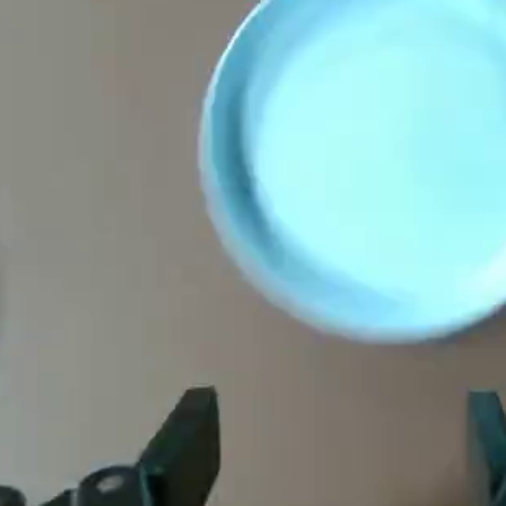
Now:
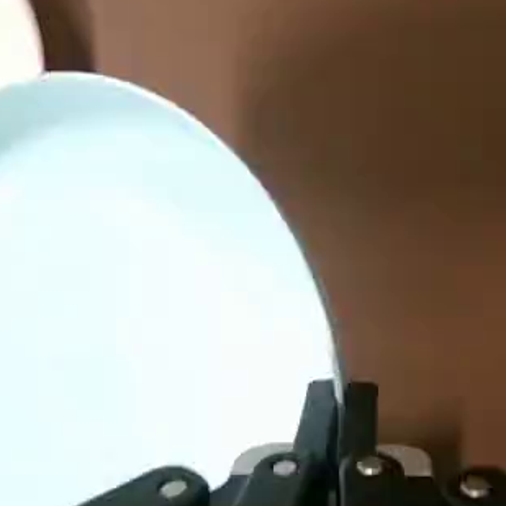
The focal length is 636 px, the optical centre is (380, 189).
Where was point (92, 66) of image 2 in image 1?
out of view
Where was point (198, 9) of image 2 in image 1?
[76, 113]
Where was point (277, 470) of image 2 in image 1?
on the gripper
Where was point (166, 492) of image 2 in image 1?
on the gripper
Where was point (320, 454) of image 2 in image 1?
on the gripper
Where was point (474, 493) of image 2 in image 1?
on the gripper
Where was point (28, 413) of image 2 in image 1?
out of view
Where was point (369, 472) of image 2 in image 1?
on the gripper
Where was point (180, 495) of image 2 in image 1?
on the gripper
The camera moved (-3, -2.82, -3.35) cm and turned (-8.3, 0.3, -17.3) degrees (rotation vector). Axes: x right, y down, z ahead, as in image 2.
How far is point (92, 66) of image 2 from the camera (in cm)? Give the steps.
Same point in image 1: out of view, so can't triangulate
Depth ≈ 32.4 cm
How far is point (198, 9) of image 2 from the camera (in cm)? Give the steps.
Same point in image 1: (76, 113)
Lens distortion: small
With the camera's turn undone = (76, 113) rotated by (8.3, -0.3, 17.3) degrees = (112, -74)
Disparity in x = 112 - 198 = -86 px
Pixels from centre = 112 - 380 = -268 px
Depth = (focal length * move right - pixels from centre * move ahead) / disparity = (636 * (-3) - (-268) * (-3.35)) / (-86) = (-1908 - 897.8) / (-86) = -2805.8 / (-86) = 32.6 cm
